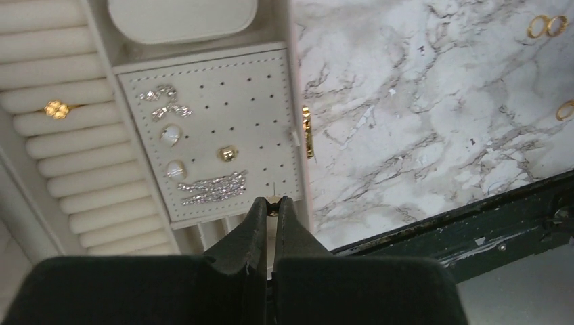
Question: Tell me if the point at (88, 74) is beyond 40 cm from the camera.
Answer: no

Question: How far is the point at (41, 46) from where the picture was taken?
Answer: 15.2 cm

Question: Report the depth value at the point at (72, 112).
Answer: 16.8 cm

Question: camera to the point at (321, 72) distance pls
Answer: 26.3 cm

Question: Relative to the camera, is the point at (305, 49) farther off than the point at (23, 189)?
Answer: yes

Question: Depth estimate for the point at (134, 97), please.
Answer: 16.6 cm

Question: Now find how far the point at (88, 74) is from the point at (321, 72).
Answer: 17.7 cm

